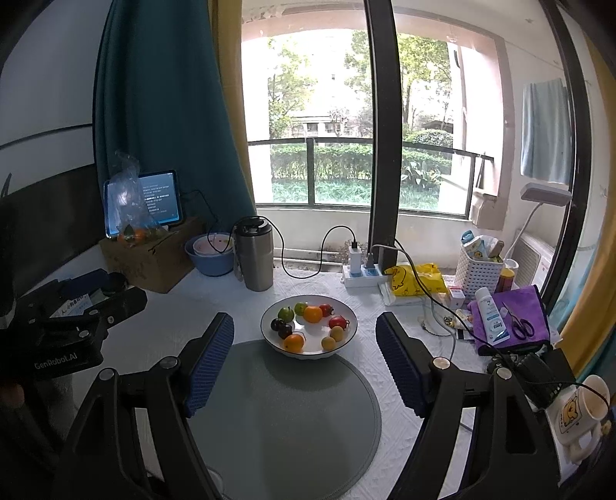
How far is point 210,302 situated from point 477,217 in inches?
84.68

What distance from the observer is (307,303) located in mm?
496

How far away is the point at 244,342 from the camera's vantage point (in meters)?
0.410

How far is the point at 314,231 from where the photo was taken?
6.957 feet

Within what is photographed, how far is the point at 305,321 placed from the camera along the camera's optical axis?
0.457m

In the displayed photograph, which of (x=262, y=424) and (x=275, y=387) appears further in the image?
(x=275, y=387)

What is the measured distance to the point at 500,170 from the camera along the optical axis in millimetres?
1447

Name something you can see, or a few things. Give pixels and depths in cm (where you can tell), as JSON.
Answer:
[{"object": "round grey mat", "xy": [285, 419], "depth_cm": 26.8}, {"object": "steel tumbler", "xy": [254, 256], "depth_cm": 52.6}, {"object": "mug", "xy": [578, 412]}, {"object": "white basket", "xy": [479, 269], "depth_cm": 41.7}, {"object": "white bowl", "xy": [349, 314], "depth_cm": 44.7}]

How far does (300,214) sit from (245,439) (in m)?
1.947

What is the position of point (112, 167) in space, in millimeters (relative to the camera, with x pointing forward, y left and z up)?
(515, 588, 256)

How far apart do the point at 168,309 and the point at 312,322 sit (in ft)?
1.113

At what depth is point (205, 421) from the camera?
0.253 meters

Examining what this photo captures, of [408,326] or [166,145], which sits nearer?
[408,326]

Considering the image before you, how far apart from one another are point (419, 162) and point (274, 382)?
2091mm

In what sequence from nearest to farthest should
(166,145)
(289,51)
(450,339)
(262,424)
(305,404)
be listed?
1. (262,424)
2. (305,404)
3. (450,339)
4. (166,145)
5. (289,51)

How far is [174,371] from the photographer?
2.73 inches

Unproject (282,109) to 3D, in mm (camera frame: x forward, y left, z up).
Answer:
(1723, 181, 1187)

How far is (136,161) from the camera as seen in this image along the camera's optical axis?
55.8cm
